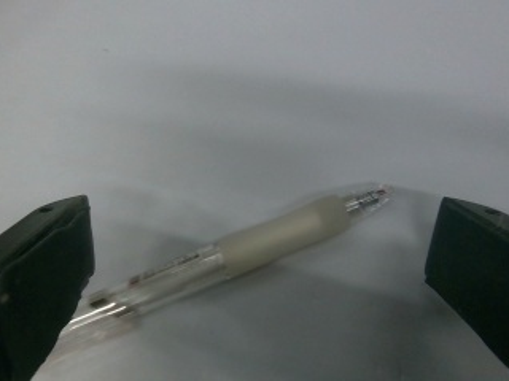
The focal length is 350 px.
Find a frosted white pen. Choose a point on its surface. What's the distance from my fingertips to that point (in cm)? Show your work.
Where the fingertips would meet: at (251, 210), depth ≈ 11.2 cm
Frosted white pen: at (250, 248), depth ≈ 10.3 cm
Ahead = object depth - fingertip depth = 10.3 - 11.2 = -0.9 cm
Right of the fingertips ≈ -0.1 cm
Down from the fingertips ≈ 1.1 cm
Distance = sqrt(ahead^2 + right^2 + down^2) = sqrt((-0.9)^2 + (-0.1)^2 + 1.1^2) = 1.4 cm
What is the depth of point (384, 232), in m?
0.11
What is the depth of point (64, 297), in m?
0.08
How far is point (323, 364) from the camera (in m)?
0.10
